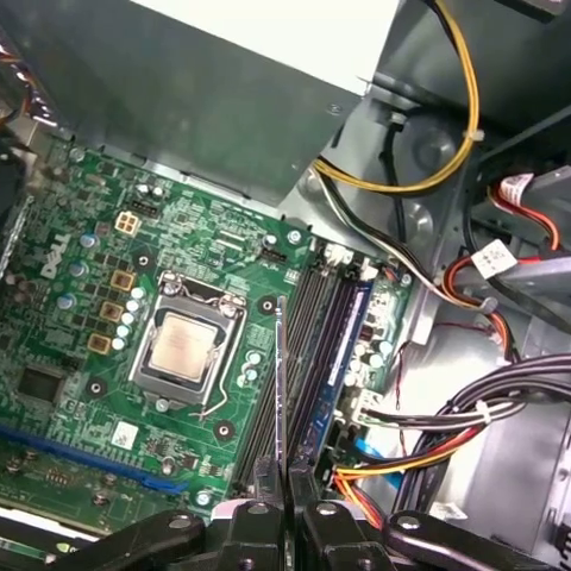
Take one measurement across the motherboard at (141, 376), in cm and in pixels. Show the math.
Physical span ≈ 18.1 cm
Opposite edges: (82, 532), (211, 194)
Span in pixels = sqrt((211 - 82)^2 + (532 - 194)^2) = 362 px
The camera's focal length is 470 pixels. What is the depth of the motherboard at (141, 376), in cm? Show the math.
Distance from the camera = focal length * physical span / span in pixels = 470 * 18.1 / 362 = 23.5 cm
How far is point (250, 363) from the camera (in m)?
0.270
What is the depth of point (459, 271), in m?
0.260
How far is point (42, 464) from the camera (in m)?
0.228
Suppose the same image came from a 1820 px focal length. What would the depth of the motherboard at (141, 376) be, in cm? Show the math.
Distance from the camera = focal length * physical span / span in pixels = 1820 * 18.1 / 362 = 91.0 cm
